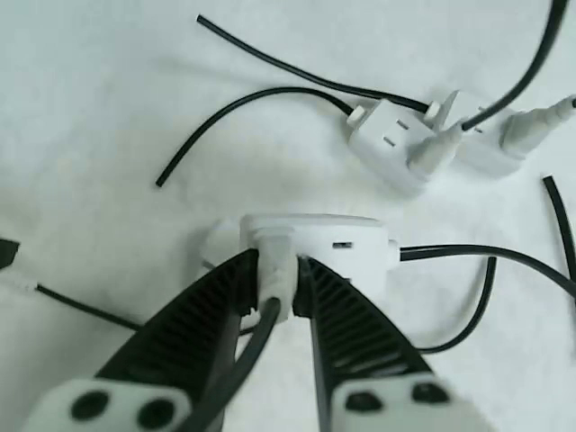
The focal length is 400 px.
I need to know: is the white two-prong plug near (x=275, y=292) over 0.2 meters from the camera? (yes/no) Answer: no
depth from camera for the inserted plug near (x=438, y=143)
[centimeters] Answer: around 18.2 centimeters
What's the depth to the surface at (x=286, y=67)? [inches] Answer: around 8.9 inches
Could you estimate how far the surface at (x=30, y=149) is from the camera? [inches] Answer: around 8.5 inches
